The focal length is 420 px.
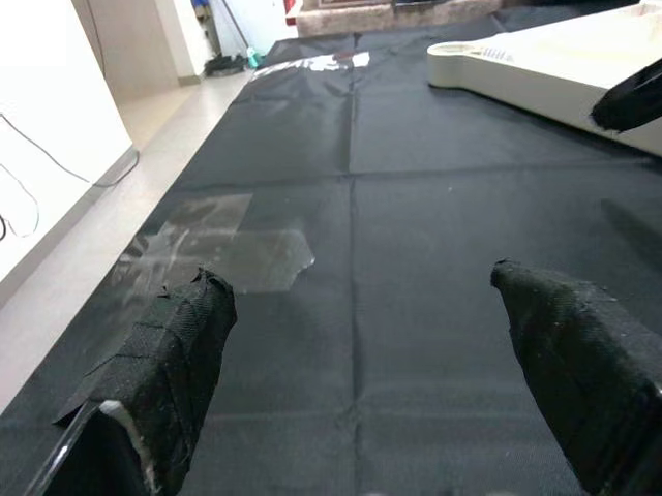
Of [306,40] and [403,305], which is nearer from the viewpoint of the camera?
[403,305]

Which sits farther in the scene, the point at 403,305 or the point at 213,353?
the point at 403,305

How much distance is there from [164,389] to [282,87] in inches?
20.65

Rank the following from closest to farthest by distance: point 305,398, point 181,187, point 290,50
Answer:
point 305,398 < point 181,187 < point 290,50

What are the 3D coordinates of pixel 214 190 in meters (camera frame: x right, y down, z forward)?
(-0.092, -0.045, 0.332)

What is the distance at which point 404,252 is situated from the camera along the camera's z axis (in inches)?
9.61

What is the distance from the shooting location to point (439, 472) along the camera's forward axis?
142mm

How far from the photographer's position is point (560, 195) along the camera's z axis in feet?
0.911

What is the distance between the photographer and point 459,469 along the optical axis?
14.3 centimetres

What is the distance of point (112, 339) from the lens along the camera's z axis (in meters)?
0.211

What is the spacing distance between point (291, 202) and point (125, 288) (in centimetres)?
12.3

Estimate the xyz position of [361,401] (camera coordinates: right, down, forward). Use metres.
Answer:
(0.012, 0.062, 0.168)

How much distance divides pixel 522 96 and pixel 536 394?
39.6 cm

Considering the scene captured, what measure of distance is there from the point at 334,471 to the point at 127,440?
104mm

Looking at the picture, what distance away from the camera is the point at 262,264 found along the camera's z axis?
0.250 m

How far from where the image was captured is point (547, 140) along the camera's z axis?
35.1 cm

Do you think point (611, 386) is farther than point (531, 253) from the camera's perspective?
No

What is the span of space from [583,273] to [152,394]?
0.218 metres

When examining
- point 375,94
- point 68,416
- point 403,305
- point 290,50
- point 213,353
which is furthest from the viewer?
point 290,50

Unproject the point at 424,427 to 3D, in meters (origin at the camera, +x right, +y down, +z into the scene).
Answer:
(0.034, 0.067, 0.157)

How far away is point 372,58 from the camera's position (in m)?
0.619

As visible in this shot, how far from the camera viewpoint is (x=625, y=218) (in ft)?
0.821
